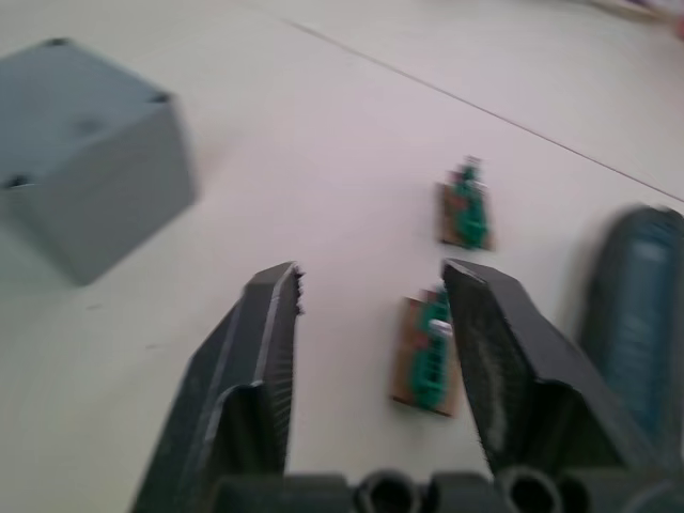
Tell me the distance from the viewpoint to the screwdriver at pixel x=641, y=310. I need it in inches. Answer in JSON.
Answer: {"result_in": 6.6}
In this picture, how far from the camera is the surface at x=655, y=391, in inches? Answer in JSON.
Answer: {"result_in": 5.8}
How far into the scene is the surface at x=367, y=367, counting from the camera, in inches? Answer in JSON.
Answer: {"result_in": 6.0}
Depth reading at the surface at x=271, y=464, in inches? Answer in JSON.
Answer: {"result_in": 2.7}
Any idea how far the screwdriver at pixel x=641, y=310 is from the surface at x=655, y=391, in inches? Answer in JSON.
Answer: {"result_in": 1.3}
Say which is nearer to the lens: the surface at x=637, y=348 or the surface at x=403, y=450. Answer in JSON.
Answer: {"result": "surface at x=403, y=450"}
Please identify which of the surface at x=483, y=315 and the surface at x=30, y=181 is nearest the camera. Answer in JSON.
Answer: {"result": "surface at x=483, y=315"}
